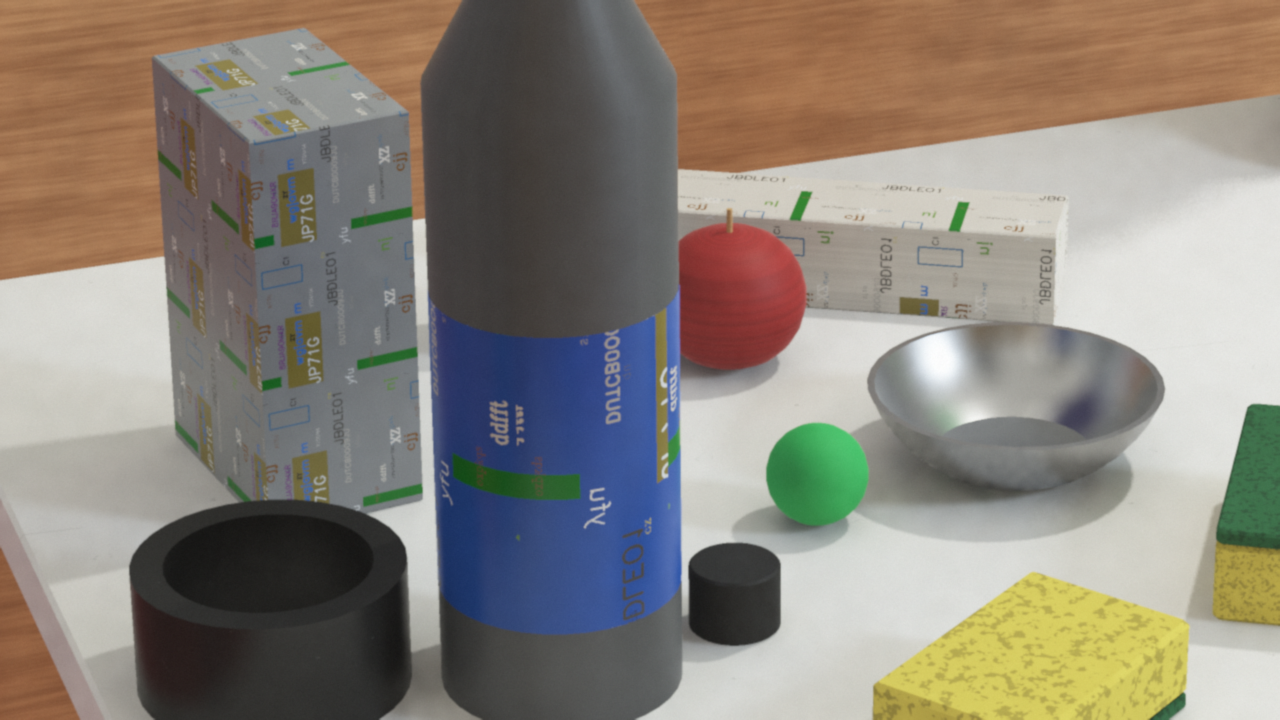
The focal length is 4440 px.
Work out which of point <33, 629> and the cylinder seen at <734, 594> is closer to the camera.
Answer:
cylinder seen at <734, 594>
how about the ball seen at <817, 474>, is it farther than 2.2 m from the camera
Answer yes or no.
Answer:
no
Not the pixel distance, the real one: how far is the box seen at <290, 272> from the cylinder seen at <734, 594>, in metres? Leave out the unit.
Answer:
0.21
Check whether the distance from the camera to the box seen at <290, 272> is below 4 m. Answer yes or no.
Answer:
yes
